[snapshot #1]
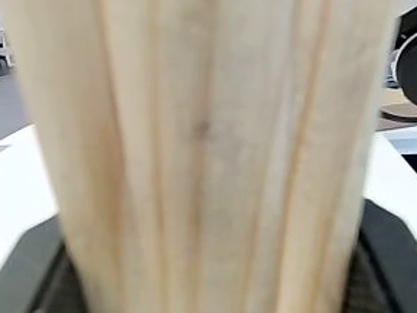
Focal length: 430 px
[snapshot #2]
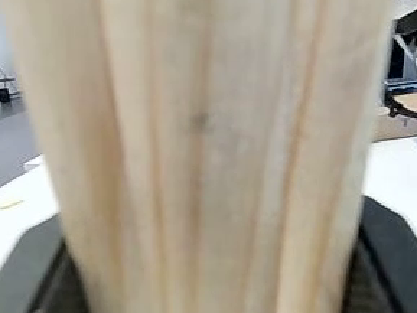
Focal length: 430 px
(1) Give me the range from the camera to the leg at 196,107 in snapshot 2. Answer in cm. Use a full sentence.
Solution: Seen from the camera, the leg at 196,107 in snapshot 2 lies at a depth of 5.6 cm.
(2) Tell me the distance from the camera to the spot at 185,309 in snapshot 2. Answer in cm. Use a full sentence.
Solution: The spot at 185,309 in snapshot 2 lies at roughly 6.9 cm from the camera.
